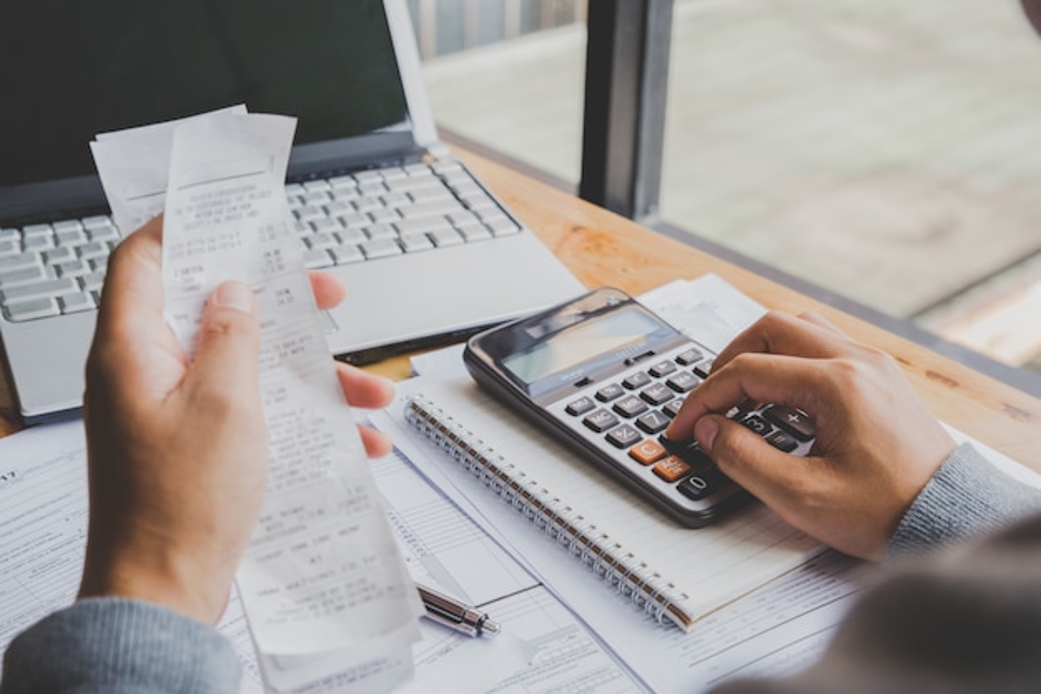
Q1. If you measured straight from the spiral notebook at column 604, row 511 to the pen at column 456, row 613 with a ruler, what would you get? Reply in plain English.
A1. The distance from the spiral notebook at column 604, row 511 to the pen at column 456, row 613 is 0.087 metres.

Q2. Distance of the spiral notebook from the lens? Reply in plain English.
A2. The spiral notebook has a depth from the camera of 0.716 metres.

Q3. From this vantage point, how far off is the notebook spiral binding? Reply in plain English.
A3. From the lens, the notebook spiral binding is about 0.717 metres away.

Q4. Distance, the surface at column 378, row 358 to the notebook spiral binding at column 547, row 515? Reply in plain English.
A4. Straight-line distance, the surface at column 378, row 358 to the notebook spiral binding at column 547, row 515: 0.168 metres.

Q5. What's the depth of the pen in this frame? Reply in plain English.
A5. From where the picture was taken, the pen is about 0.670 metres away.

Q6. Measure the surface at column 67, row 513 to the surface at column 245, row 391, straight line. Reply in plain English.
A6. Measured in 3D, the distance from the surface at column 67, row 513 to the surface at column 245, row 391 is 0.195 metres.

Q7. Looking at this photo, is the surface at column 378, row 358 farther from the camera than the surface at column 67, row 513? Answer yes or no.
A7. yes

